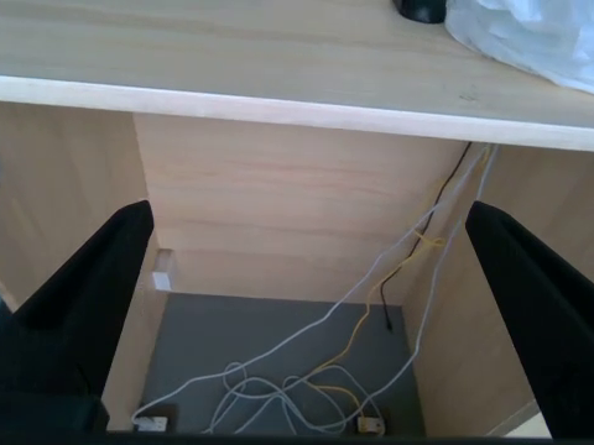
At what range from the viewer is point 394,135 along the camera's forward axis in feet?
2.771

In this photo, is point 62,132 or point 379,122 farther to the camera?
point 62,132

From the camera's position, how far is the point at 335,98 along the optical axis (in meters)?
0.283

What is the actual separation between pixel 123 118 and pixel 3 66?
1.699 ft

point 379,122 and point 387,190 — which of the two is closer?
point 379,122

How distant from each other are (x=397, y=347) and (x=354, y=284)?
21.6 cm

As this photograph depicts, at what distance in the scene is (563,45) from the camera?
1.016ft

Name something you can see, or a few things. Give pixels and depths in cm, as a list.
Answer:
- counter [197,62]: 29.8 cm

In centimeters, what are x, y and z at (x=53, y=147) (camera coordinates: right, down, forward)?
(-32.4, -9.9, 53.1)

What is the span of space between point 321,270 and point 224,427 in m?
0.472

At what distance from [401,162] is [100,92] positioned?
72.5 cm

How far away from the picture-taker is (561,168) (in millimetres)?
656

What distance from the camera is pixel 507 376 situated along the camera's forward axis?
74.9 cm

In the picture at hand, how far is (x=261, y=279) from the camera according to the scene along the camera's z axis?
46.22 inches

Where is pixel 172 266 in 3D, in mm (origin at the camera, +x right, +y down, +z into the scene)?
(-335, 121, 1076)

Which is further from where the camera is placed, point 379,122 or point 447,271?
point 447,271

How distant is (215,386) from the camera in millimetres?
1049

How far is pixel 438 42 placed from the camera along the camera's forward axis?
38.0cm
